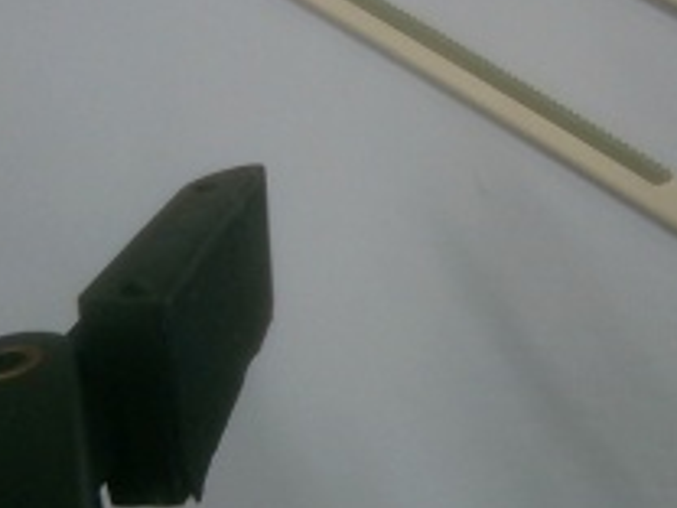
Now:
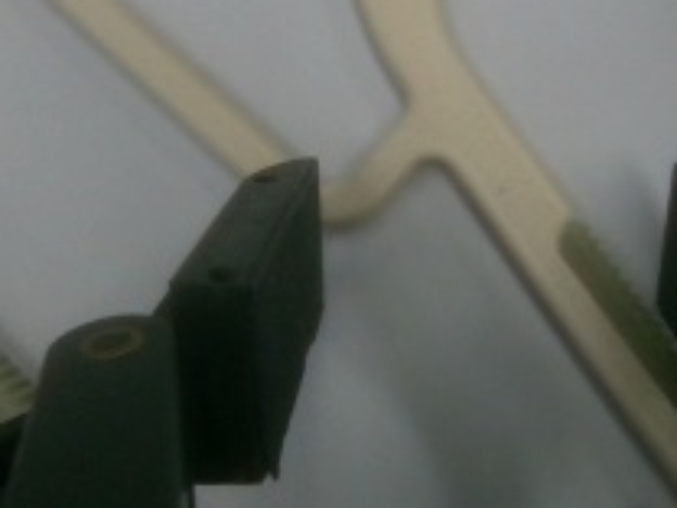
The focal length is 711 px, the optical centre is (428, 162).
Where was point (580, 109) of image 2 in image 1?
out of view
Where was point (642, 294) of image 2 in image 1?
out of view
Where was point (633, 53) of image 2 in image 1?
out of view
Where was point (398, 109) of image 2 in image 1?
out of view
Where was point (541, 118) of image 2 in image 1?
out of view
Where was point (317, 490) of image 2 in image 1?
out of view
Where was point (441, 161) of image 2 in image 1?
out of view
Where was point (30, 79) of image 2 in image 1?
out of view
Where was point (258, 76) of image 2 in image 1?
out of view
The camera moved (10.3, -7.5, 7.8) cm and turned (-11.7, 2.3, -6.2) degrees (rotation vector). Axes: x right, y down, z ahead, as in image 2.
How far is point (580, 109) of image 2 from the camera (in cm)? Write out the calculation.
In image 1: out of view, so can't triangulate
Depth ≈ 11.5 cm
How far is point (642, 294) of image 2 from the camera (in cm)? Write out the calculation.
In image 1: out of view, so can't triangulate
Depth ≈ 10.9 cm
